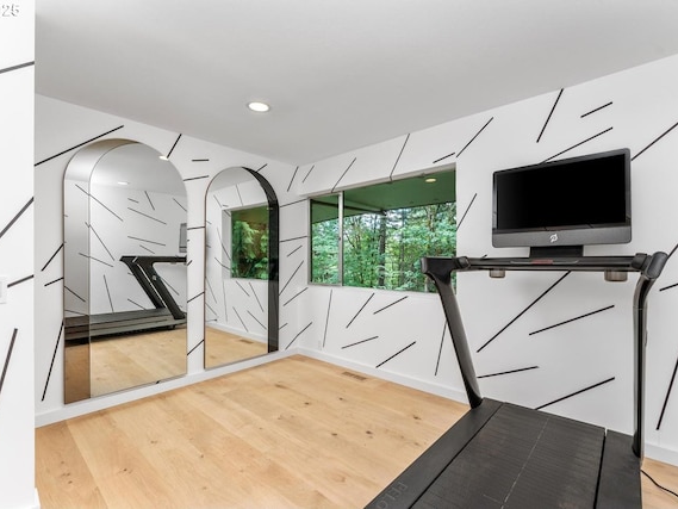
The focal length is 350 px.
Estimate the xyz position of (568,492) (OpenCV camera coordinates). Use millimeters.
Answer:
(931, 965, 1378)

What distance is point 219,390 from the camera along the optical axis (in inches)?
124

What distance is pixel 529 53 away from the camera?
194cm

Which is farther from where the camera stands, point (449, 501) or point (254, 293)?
point (254, 293)

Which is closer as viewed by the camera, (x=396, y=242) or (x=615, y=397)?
(x=615, y=397)

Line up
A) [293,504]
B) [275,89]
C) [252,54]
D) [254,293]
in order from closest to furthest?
1. [293,504]
2. [252,54]
3. [275,89]
4. [254,293]

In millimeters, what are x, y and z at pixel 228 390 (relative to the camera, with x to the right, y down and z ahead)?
(-1004, 1232, 3154)

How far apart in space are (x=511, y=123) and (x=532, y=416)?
2.03 m

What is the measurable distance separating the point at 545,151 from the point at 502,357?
153 centimetres

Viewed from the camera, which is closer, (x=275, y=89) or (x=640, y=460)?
(x=640, y=460)

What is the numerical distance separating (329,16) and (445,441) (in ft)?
7.30

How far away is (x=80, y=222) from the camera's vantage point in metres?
2.77

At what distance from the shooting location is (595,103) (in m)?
2.21

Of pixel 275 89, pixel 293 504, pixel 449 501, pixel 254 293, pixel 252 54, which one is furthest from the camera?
pixel 254 293

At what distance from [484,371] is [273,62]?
265 cm

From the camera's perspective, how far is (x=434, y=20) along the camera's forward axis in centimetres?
170

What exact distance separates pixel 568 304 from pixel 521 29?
5.61 feet

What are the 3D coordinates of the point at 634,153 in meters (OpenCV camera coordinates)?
(1.81, -0.62, 2.07)

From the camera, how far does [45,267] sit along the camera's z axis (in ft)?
8.48

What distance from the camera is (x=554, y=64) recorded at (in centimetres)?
206

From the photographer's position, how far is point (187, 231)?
334 cm

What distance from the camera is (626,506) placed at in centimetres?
128

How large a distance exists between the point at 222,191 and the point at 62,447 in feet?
7.96
